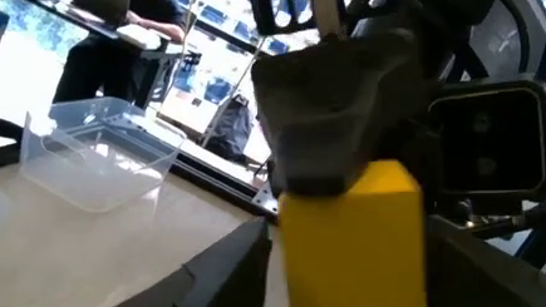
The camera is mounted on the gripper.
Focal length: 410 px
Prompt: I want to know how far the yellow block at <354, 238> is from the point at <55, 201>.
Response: 48.9cm

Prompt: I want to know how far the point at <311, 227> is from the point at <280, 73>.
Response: 6.6cm

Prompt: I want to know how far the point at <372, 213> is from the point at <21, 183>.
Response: 51.7cm

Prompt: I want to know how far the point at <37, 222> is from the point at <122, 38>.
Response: 160.6cm

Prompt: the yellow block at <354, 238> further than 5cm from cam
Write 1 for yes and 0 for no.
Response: 1

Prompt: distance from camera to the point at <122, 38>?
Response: 187.8cm

